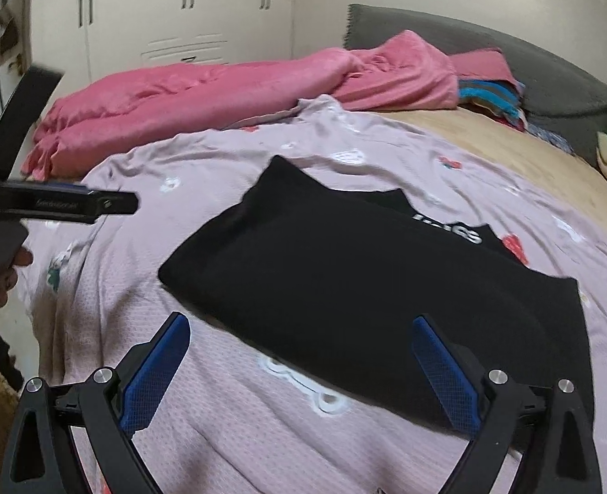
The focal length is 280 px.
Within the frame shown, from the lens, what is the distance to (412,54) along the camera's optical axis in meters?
1.020

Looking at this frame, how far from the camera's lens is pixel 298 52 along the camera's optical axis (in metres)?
2.361

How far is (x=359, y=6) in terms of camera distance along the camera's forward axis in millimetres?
1618

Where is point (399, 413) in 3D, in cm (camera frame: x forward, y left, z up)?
(16.2, -6.6, -11.5)

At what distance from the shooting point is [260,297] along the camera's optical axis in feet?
0.750

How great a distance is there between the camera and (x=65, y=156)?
372 millimetres

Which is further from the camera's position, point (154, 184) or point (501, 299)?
point (154, 184)

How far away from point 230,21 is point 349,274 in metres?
2.483

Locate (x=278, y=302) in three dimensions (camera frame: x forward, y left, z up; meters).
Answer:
(0.225, 0.020, -0.045)

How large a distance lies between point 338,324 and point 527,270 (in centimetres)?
25.5

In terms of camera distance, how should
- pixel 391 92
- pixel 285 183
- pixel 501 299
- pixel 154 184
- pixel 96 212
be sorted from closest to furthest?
pixel 96 212 < pixel 501 299 < pixel 285 183 < pixel 154 184 < pixel 391 92

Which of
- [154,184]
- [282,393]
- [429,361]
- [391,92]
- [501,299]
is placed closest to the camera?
[429,361]

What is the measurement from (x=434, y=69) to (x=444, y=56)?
0.917 ft

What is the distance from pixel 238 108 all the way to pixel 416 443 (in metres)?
0.653

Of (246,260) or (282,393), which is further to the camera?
(246,260)

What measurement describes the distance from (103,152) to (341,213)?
469mm

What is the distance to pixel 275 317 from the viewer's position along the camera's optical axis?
216 mm

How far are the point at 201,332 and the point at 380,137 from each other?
0.527 metres

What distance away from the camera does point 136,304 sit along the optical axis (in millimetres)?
211

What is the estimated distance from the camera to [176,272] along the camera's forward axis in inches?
9.08

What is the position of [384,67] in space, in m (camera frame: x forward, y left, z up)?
(1.066, -0.375, 0.822)

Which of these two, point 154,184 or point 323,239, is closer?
point 323,239

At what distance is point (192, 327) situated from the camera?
0.206 meters
